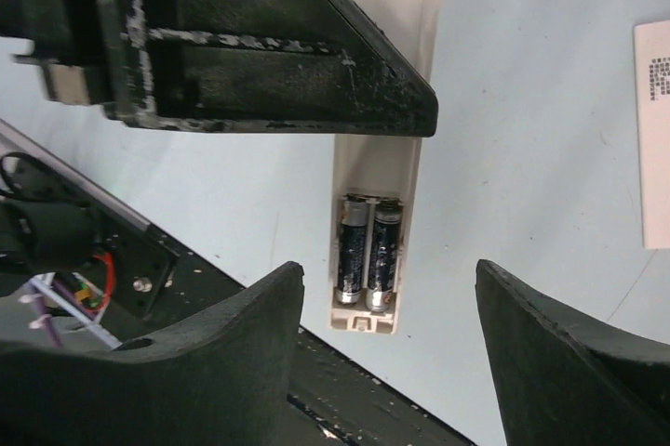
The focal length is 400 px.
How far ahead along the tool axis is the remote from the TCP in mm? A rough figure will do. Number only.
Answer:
19
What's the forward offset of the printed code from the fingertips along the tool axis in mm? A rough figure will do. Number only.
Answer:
163
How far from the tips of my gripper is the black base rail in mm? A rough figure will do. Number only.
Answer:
220
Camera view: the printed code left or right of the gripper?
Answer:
right
